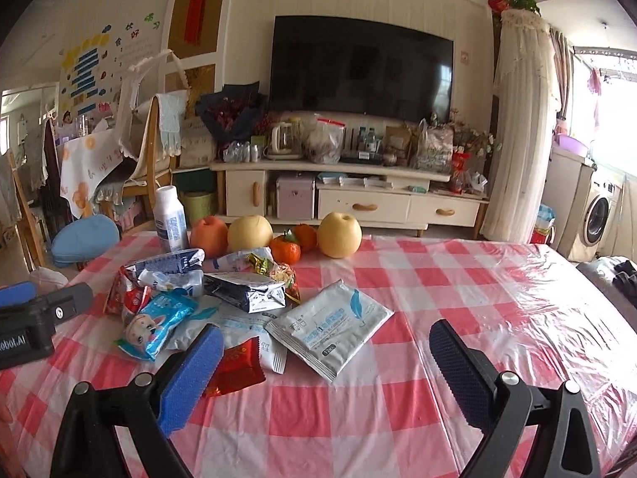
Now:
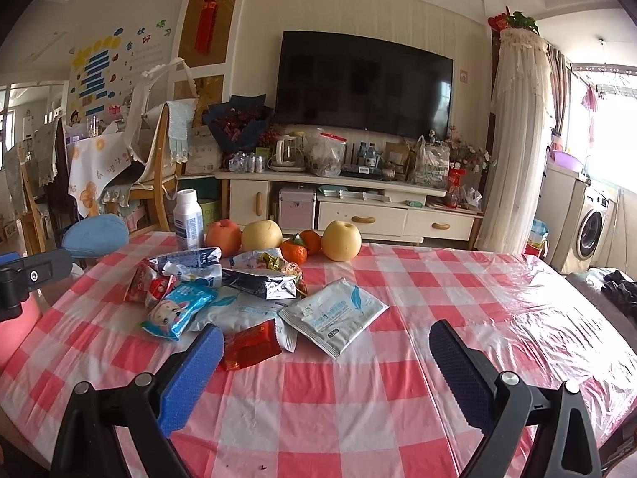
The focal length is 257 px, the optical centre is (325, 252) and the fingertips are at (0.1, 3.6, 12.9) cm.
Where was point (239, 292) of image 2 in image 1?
[221, 302]
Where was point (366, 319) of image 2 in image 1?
[368, 330]
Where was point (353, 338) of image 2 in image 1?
[352, 355]
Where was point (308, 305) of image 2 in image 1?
[299, 315]
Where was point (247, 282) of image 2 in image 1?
[230, 290]
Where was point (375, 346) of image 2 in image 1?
[378, 362]
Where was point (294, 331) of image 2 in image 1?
[283, 348]
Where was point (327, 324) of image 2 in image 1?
[322, 338]
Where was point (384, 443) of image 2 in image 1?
out of view
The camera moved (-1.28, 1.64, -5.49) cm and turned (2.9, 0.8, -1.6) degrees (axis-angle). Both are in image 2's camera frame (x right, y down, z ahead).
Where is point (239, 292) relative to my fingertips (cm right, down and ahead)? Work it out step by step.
Match in image 1: (221, 302)
Lens distortion: too large to triangulate
Estimated depth ≈ 34.6 cm
Right of the camera ≈ -12.2 cm
Down from the camera ≈ 5.7 cm
From the fingertips = (right, down, depth) - fingertips = (-12.2, 5.7, 34.6) - (0.1, 3.6, 12.9) = (-12.3, 2.1, 21.7) cm
Between the fingers? no
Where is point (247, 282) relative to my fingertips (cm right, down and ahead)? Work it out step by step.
Match in image 1: (230, 290)
Lens distortion: too large to triangulate
Estimated depth ≈ 35.3 cm
Right of the camera ≈ -11.2 cm
Down from the camera ≈ 4.3 cm
From the fingertips = (right, down, depth) - fingertips = (-11.2, 4.3, 35.3) - (0.1, 3.6, 12.9) = (-11.3, 0.7, 22.4) cm
Between the fingers? no
